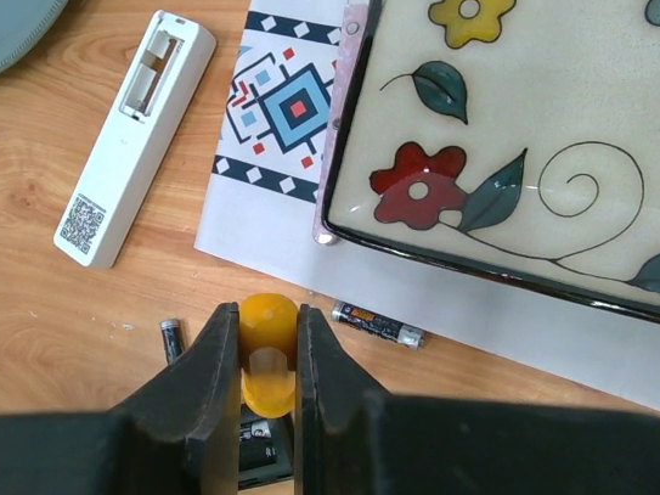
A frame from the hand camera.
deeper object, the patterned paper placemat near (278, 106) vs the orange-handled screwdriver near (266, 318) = patterned paper placemat
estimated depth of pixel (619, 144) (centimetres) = 21
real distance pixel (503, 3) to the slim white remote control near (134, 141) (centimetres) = 19
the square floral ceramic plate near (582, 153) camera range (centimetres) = 22
